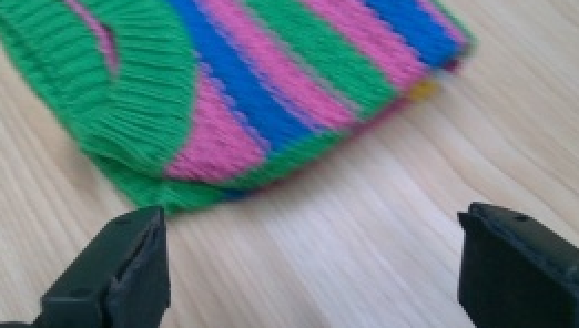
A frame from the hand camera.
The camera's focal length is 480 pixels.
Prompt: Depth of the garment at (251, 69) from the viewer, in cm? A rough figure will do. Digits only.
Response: 18

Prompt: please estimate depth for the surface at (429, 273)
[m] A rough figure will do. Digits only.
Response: 0.16

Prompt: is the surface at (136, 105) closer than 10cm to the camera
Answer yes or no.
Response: No

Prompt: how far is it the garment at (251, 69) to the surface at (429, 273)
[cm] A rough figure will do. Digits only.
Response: 9

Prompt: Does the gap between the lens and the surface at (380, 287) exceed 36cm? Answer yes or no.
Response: No

